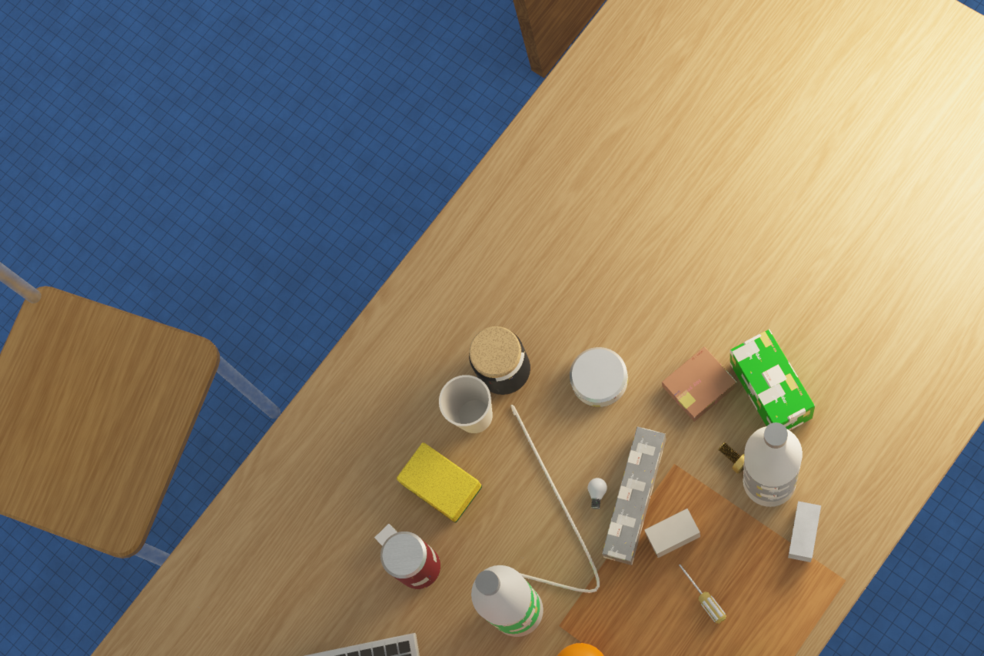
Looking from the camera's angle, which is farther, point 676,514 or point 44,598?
point 44,598

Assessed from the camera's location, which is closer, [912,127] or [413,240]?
[912,127]

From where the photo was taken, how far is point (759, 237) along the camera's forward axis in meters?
2.369

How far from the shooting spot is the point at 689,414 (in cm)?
228.5

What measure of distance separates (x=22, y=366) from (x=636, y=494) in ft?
4.438

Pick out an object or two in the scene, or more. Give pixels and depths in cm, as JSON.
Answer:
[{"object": "bottle", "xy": [772, 465], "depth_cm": 204.5}, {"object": "block", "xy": [673, 533], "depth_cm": 221.6}]

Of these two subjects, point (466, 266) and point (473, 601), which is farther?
point (466, 266)

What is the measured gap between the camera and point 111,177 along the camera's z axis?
361.0 centimetres

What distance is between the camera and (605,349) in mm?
2317

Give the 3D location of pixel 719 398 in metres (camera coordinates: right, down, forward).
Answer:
(0.335, 0.103, 2.292)

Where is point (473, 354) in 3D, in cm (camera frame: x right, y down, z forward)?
(-2.6, 3.9, 226.9)

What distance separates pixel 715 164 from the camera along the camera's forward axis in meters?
2.413

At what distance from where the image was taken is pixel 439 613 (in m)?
2.272

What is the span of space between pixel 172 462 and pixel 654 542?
107.4 cm

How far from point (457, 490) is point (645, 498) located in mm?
275

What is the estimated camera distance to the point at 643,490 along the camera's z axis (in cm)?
224.2

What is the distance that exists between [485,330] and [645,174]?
377 millimetres

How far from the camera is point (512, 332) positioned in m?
2.272
